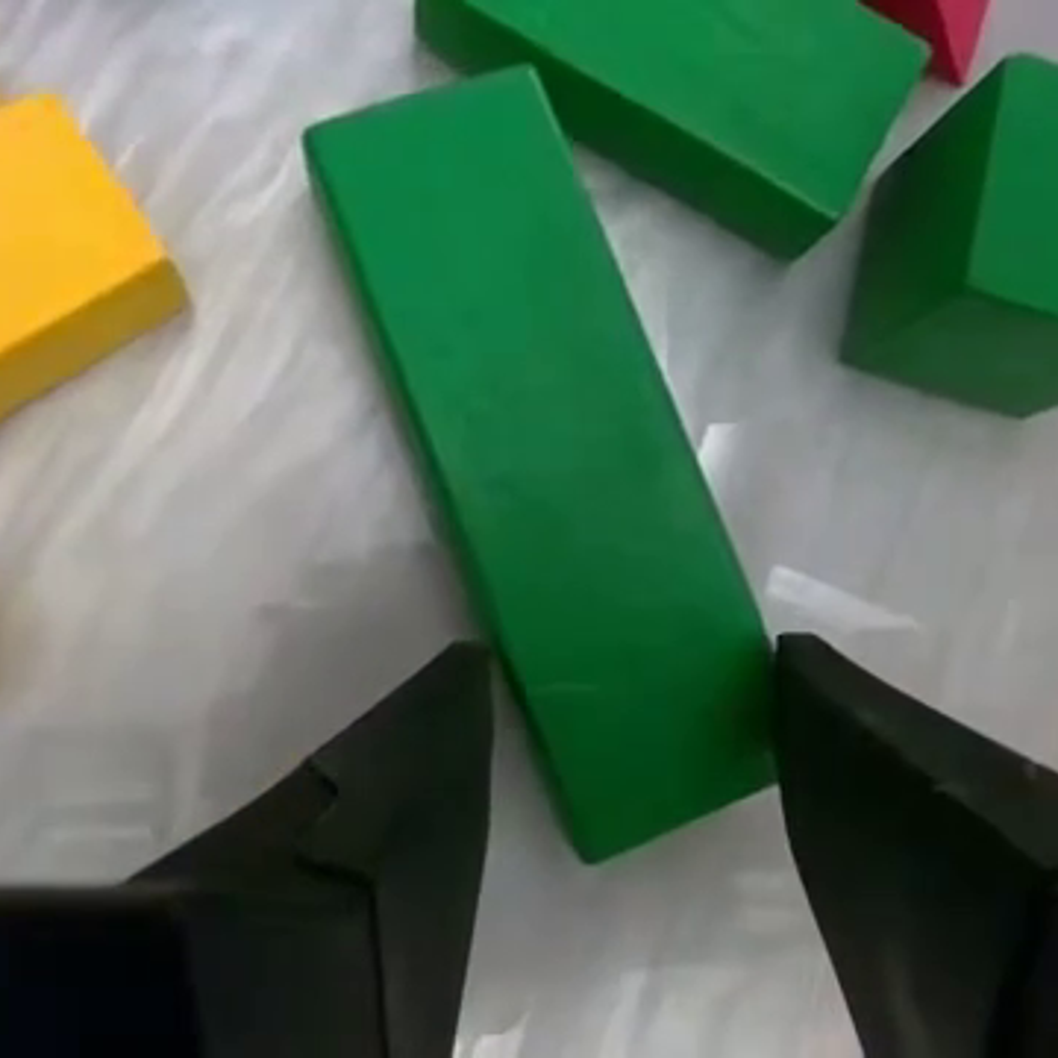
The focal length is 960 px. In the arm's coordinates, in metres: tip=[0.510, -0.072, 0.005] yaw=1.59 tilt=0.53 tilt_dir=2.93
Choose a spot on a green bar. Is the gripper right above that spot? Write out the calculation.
Green bar: at (542, 501)
Where the gripper would land: (616, 688)
Error right in the image ≈ -0.010 m
Error up in the image ≈ 0.021 m
Image right, in the arm's axes = (cos(yaw), sin(yaw)) = (cos(1.59), sin(1.59)) = (-0.019, 1.000)
Image up, in the arm's axes = (-sin(yaw), cos(yaw)) = (-1.000, -0.019)
Move = error right × image right + error up × image up = -0.010 × (-0.019, 1.000) + 0.021 × (-1.000, -0.019) = (-0.021, -0.010) m
Target = tip + move = (0.510, -0.072) + (-0.021, -0.010) = (0.489, -0.082) m
Length of the move = √((-0.021)² + (-0.010)²) = 0.023 m
Lined up (within 0.02 m)? 0.023 ≥ 0.02, so no
